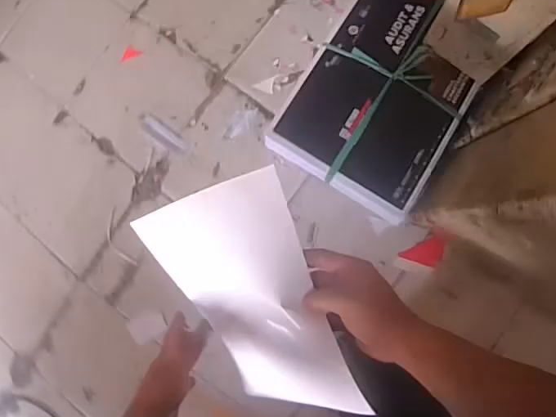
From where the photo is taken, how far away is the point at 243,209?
0.51m

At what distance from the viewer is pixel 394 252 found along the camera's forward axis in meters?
1.08

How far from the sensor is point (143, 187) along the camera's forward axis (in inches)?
43.97

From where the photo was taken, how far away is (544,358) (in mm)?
1022

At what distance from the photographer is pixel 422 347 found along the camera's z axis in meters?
0.45

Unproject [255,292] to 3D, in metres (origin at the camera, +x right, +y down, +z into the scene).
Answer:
(-0.025, 0.091, 0.541)

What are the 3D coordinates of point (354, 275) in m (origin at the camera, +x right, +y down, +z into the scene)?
(0.076, 0.069, 0.505)

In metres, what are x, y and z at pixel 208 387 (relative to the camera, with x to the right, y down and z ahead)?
(-0.154, 0.391, 1.050)

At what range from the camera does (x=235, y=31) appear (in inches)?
43.91

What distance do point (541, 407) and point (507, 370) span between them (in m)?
0.05

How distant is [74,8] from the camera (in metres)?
1.11

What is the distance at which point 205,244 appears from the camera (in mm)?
557

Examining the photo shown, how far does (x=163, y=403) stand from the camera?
1.748 ft
